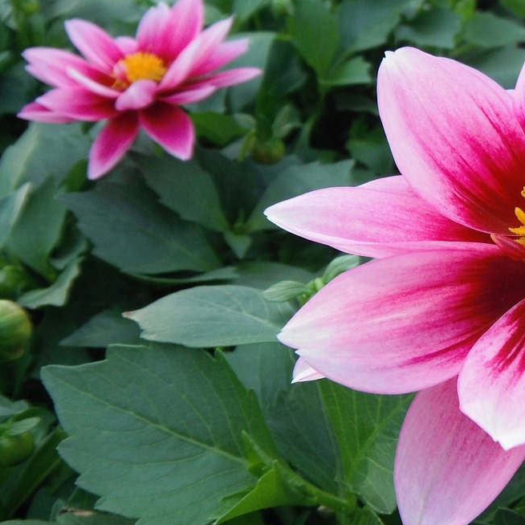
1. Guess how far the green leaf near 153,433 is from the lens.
21.1 cm
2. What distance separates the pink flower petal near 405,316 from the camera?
16.4 cm
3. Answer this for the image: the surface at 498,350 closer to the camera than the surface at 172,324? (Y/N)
Y
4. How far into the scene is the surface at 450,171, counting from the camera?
18.1 cm
